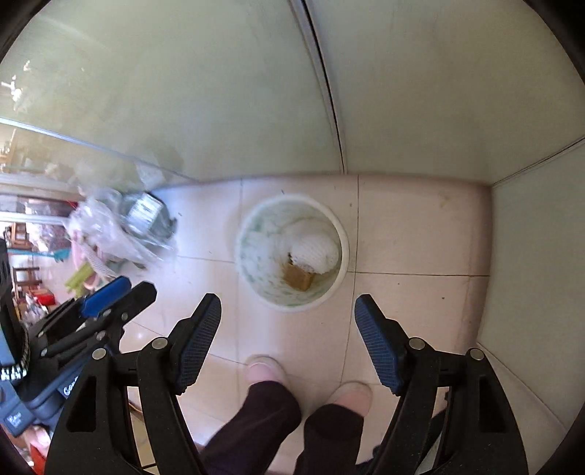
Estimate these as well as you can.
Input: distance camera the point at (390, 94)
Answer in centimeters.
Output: 14.4 cm.
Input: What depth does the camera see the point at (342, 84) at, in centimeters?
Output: 14.3 cm.
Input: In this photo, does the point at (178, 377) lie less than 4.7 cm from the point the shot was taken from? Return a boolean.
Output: False
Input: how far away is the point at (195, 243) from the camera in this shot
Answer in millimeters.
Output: 589 mm.
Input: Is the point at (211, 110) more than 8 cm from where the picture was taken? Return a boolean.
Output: True
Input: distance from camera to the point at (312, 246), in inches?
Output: 14.9 in.
